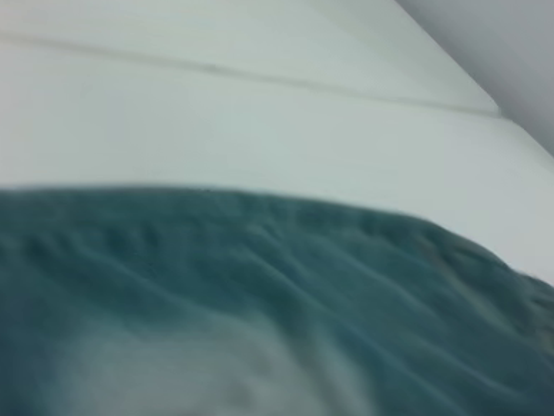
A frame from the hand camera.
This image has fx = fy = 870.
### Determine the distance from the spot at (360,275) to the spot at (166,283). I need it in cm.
13.9 cm.

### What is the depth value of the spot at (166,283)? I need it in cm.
38.5 cm.

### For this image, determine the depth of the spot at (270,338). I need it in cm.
40.0 cm.

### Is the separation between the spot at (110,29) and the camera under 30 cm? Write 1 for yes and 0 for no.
0

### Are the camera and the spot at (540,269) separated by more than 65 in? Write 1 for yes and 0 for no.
0

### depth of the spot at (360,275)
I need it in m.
0.487 m.

